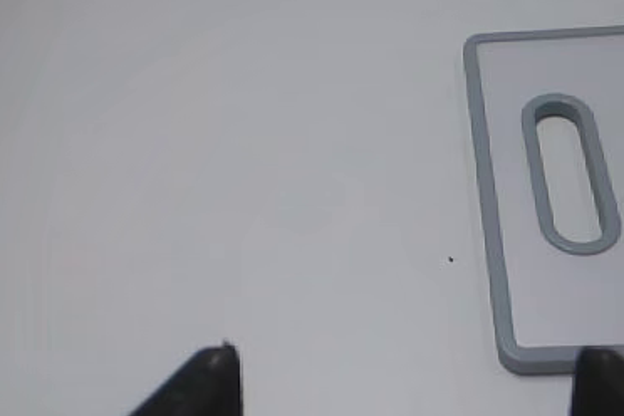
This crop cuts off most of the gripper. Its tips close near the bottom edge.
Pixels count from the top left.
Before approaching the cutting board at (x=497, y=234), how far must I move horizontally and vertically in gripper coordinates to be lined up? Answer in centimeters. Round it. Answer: 5 to the right, 9 down
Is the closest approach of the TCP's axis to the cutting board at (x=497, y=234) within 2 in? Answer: No
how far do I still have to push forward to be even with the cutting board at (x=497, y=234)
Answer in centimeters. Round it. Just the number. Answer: 28
